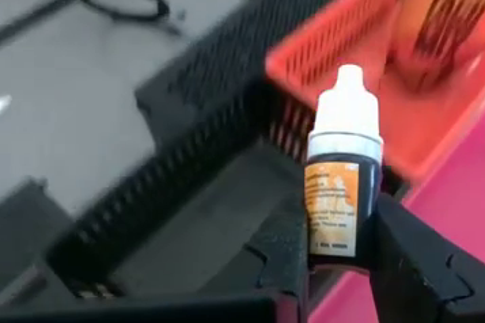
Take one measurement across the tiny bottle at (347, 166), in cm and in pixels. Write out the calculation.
Real size ~ 1.6 cm
Opposite edges: (307, 164), (381, 169)
Size in the image = sqrt((381 - 307)**2 + (169 - 164)**2) = 74 px
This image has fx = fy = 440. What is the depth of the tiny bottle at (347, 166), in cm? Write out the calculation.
Distance from the camera = focal length * real size / size in the image = 440 * 1.6 / 74 = 9.5 cm
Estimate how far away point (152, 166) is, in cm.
22.7
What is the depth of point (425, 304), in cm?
6.3
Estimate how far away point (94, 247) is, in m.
0.221
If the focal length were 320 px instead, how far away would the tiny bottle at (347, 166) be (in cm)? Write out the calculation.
Distance from the camera = focal length * real size / size in the image = 320 * 1.6 / 74 = 6.9 cm
